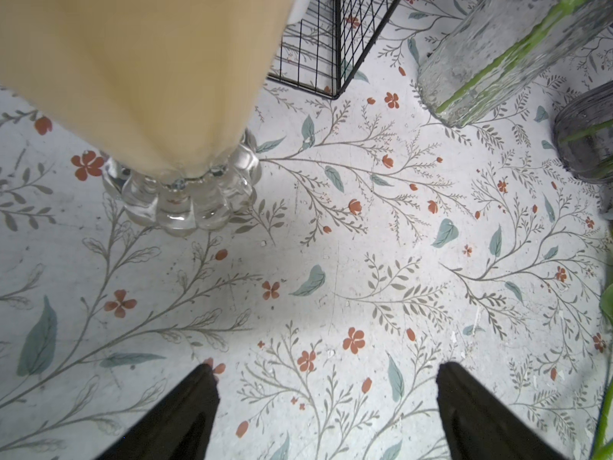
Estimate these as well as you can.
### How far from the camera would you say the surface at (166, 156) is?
Roughly 9.4 centimeters.

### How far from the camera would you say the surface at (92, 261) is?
Roughly 15.3 centimeters.

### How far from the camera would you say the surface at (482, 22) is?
Roughly 18.4 centimeters.

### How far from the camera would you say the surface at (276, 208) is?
Roughly 18.6 centimeters.

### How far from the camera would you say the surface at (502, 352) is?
Roughly 20.9 centimeters.

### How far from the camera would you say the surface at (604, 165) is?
Roughly 26.2 centimeters.

